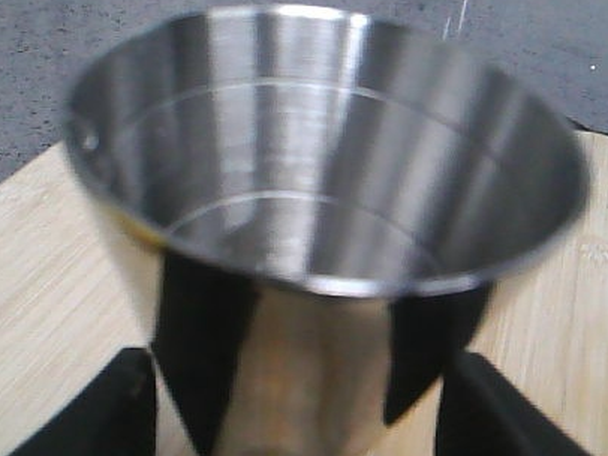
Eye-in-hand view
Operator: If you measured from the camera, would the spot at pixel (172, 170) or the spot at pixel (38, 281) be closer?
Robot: spot at pixel (172, 170)
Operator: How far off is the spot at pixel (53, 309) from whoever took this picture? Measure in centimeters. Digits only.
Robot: 19.8
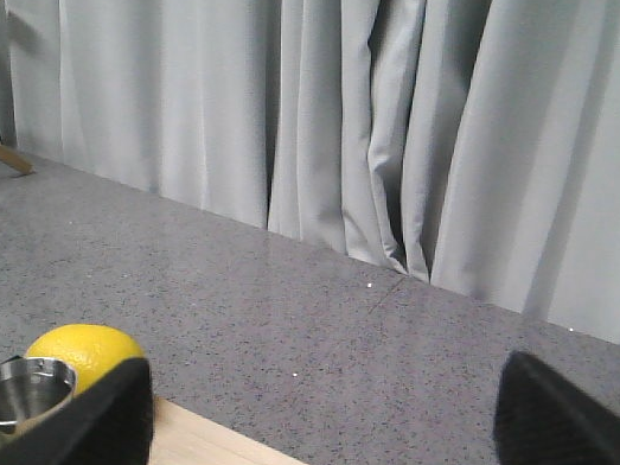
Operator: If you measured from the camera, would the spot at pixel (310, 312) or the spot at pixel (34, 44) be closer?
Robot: spot at pixel (310, 312)
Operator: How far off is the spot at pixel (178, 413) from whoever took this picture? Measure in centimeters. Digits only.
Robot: 42.4
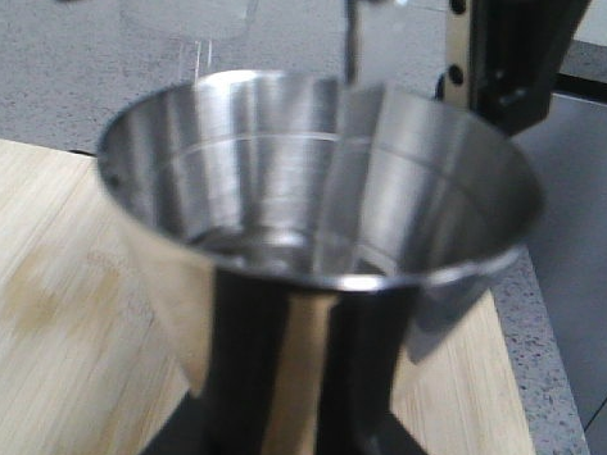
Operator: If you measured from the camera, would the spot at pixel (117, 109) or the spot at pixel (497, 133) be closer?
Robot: spot at pixel (497, 133)
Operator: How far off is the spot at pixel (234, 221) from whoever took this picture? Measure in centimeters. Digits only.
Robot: 11.0
